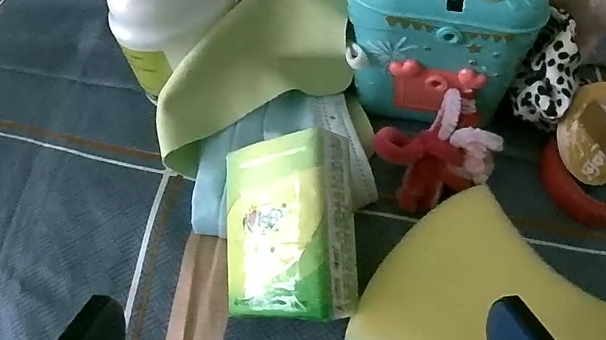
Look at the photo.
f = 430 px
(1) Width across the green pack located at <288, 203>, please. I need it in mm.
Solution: Looks like 46 millimetres.
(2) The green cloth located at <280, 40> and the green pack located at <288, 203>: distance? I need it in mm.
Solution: The distance is about 78 millimetres.
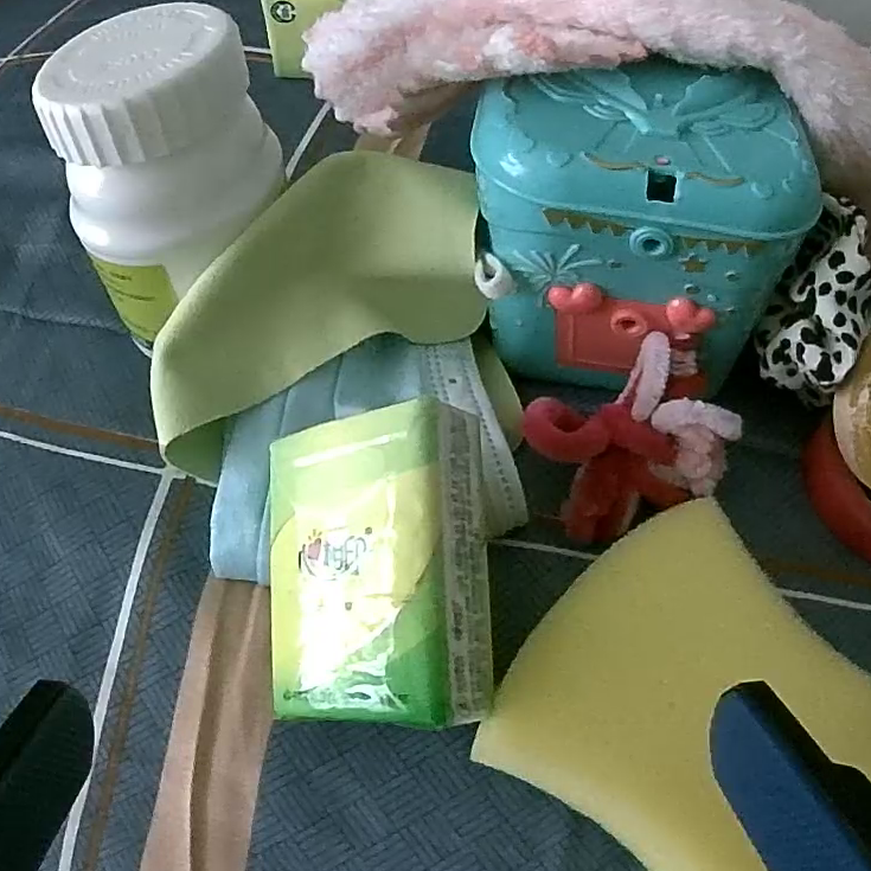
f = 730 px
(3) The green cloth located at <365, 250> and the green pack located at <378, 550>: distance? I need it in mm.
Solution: The distance is about 83 millimetres.
